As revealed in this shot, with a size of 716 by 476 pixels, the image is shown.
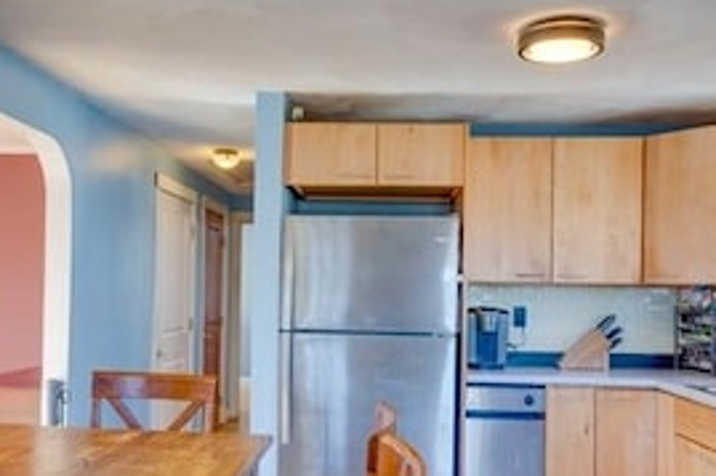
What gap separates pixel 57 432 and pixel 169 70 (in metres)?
1.74

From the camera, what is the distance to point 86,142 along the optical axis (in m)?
4.02

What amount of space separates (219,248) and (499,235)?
4.22 metres

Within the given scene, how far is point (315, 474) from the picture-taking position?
11.7ft

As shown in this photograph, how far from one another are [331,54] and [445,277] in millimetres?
1114

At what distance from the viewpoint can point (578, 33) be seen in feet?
8.87

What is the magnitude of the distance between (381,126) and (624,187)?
122cm

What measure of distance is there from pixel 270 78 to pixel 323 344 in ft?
3.96

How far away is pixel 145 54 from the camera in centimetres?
319

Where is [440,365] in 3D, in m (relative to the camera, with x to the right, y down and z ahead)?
(0.37, 0.58, 3.52)

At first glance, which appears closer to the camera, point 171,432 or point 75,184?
point 171,432

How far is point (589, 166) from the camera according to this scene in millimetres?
3889

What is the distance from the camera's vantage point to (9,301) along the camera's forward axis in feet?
18.8

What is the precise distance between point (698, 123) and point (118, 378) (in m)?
3.30

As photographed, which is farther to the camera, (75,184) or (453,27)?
(75,184)

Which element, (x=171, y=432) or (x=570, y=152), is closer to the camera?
(x=171, y=432)

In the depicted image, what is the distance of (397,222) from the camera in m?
3.58

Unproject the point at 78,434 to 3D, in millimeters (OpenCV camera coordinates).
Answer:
(-787, 558, 2207)

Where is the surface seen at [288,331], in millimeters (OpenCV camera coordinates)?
(-314, 429, 3586)

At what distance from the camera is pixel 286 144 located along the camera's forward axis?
375 centimetres

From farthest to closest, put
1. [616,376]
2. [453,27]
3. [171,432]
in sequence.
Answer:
[616,376], [453,27], [171,432]

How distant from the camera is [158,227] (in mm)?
5445

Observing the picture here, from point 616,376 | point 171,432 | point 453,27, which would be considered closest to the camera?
point 171,432
